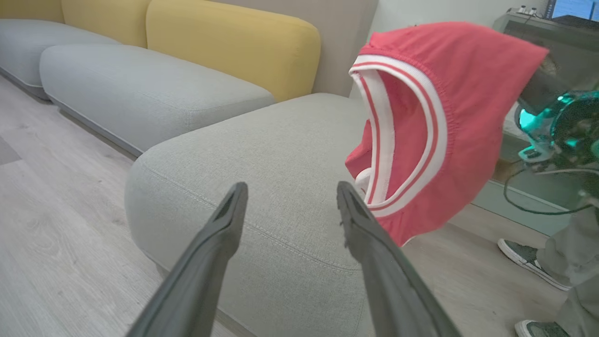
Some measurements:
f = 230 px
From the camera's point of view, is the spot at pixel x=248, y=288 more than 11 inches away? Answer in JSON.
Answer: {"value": true}
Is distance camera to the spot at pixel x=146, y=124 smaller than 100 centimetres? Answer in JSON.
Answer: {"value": true}
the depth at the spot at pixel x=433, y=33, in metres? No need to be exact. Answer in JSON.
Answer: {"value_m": 0.18}
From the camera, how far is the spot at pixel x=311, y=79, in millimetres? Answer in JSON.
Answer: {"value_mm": 1300}
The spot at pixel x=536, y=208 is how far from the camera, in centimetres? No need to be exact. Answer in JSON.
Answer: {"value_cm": 110}
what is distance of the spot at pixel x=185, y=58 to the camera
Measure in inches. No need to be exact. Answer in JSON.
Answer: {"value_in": 56}
